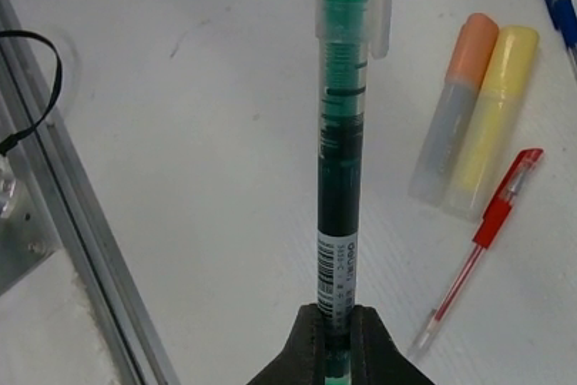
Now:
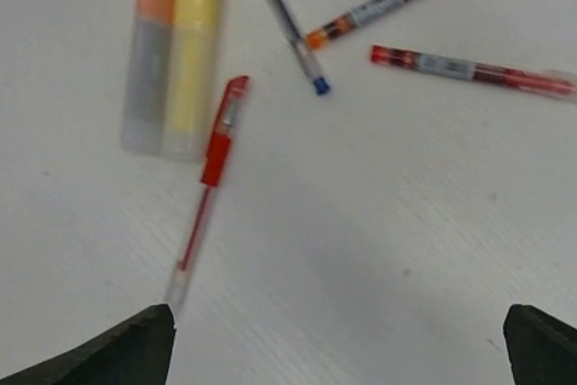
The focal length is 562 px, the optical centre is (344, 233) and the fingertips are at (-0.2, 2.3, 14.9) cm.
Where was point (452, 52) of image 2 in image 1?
out of view
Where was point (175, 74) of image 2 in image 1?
[473, 136]
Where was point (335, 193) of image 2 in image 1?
out of view
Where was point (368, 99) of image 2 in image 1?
out of view
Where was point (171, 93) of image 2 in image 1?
[464, 152]
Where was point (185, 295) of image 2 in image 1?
[432, 342]
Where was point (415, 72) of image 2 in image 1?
out of view
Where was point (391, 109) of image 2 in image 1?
out of view
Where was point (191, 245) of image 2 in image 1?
[450, 298]
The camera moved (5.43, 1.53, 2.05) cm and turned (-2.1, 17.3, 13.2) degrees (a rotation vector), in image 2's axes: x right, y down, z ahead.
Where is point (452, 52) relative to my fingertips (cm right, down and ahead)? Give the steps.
Same point in image 1: out of view, so can't triangulate
Depth by eye ≈ 31.6 cm
Right of the camera = (x − centre x) × depth ÷ focal length = (452 − 344) × 31.6 ÷ 562 = 6.1 cm
Down from the camera = (y − centre y) × depth ÷ focal length = (52 − 233) × 31.6 ÷ 562 = -10.2 cm
From the fingertips = (right, down, depth) − fingertips = (6.1, -10.2, 31.6) − (-0.2, 2.3, 14.9) = (6.3, -12.5, 16.7) cm
Would closing now pinch that exact spot? no
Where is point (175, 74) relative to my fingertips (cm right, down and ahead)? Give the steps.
Same point in image 1: (473, 136)
Lens distortion: small
Without the rotation = (473, 136) rotated by (2.1, -17.3, -13.2) degrees = (275, 109)
Parallax in x = 275 − 175 = 100 px
Pixels from centre = 275 − 344 = -69 px
Depth = (focal length × move right − pixels from centre × move ahead) ÷ parallax = (562 × 5.43 − (-69) × 2.05) ÷ 100 = (3051.66 − (-141.45)) ÷ 100 = 3193.11 ÷ 100 = 31.9 cm
Right of the camera = (x − centre x) × depth ÷ focal length = (175 − 344) × 31.9 ÷ 562 = -9.6 cm
Down from the camera = (y − centre y) × depth ÷ focal length = (74 − 233) × 31.9 ÷ 562 = -9.0 cm
From the fingertips = (right, down, depth) − fingertips = (-9.6, -9.0, 31.9) − (-0.2, 2.3, 14.9) = (-9.4, -11.3, 17.0) cm
Would closing now pinch that exact spot? no
